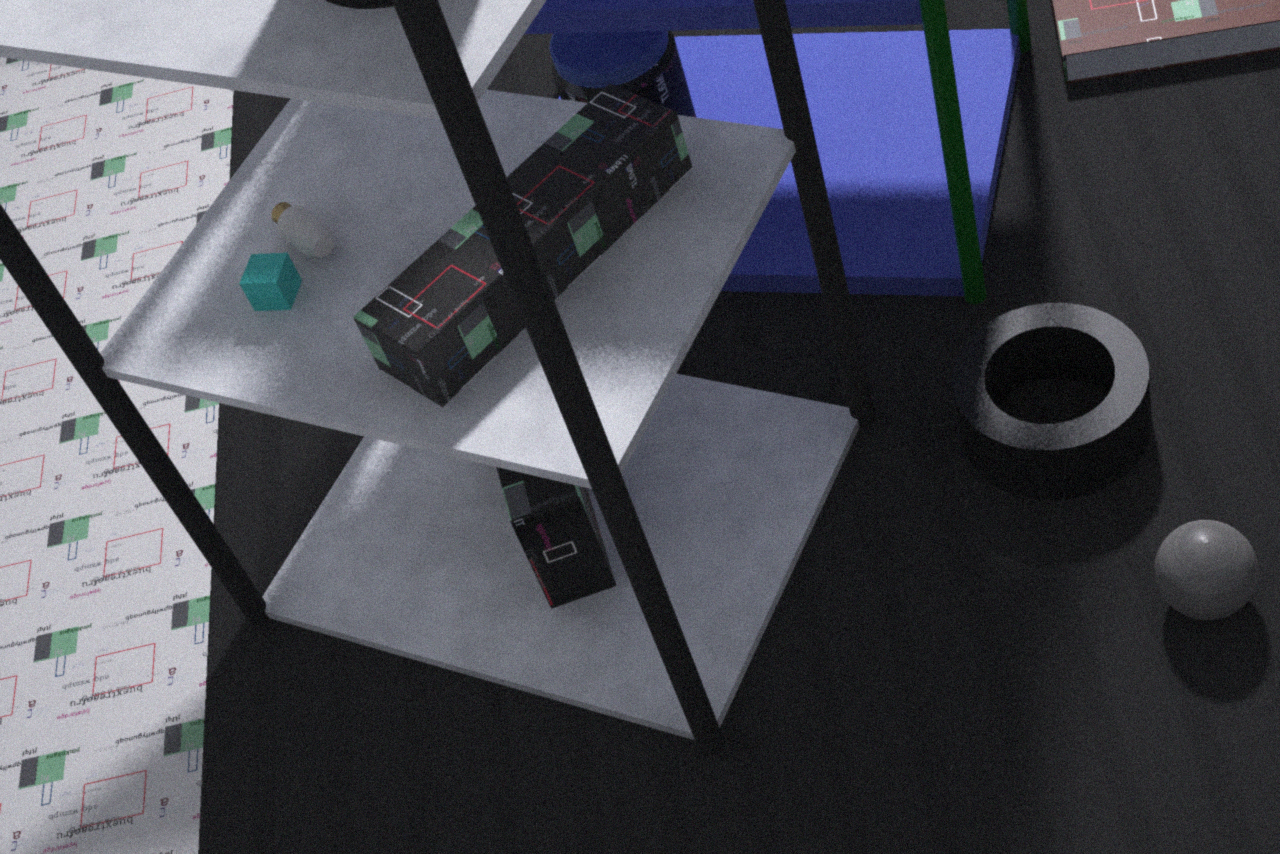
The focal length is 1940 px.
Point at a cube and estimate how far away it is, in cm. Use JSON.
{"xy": [270, 281], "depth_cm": 102.7}
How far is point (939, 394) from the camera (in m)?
1.218
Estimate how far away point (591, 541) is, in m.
1.135
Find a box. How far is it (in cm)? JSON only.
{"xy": [565, 228], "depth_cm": 98.2}
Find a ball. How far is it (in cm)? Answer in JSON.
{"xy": [1206, 570], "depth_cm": 103.4}
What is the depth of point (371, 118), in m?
1.131
